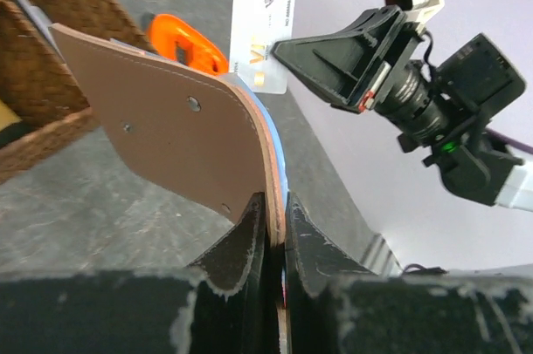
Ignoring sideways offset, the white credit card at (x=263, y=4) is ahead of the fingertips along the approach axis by 8.2 in.
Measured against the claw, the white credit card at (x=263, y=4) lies left.
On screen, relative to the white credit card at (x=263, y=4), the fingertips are lower.
